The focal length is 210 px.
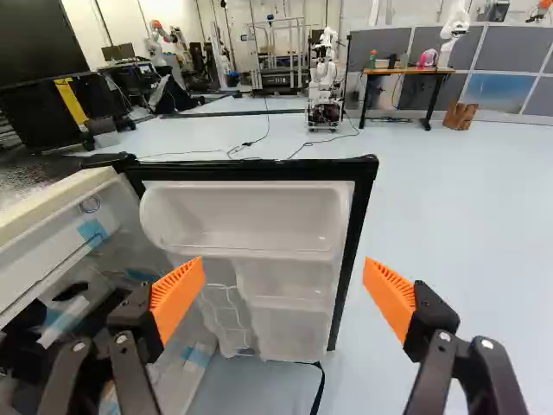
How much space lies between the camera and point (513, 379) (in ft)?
0.270

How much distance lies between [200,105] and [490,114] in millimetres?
5868

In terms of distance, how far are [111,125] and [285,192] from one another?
4.150 meters

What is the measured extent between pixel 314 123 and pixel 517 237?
261.6cm

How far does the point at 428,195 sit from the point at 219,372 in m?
1.834

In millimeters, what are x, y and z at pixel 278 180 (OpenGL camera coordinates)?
(-12, 66, -367)

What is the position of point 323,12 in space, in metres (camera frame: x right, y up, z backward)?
(1.071, 5.822, -5.699)

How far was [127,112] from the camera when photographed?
3785 millimetres

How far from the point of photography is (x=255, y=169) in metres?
0.359

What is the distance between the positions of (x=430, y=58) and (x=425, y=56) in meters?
0.069

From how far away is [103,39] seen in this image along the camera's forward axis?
516.4 cm

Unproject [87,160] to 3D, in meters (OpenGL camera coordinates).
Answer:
(-0.382, 0.110, -0.388)

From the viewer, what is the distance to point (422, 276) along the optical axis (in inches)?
42.92

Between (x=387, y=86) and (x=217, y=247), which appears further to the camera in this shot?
(x=387, y=86)

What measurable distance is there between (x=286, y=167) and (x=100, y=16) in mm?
8321

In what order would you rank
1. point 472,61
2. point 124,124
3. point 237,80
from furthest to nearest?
point 237,80
point 124,124
point 472,61

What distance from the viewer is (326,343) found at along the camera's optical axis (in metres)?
0.666

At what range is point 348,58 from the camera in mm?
3048

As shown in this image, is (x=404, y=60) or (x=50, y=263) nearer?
(x=50, y=263)

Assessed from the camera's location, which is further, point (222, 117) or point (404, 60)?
point (222, 117)

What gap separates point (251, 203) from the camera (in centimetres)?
40.3

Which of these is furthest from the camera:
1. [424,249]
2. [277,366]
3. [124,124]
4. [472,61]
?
[124,124]

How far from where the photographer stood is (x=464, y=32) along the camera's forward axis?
6.978ft
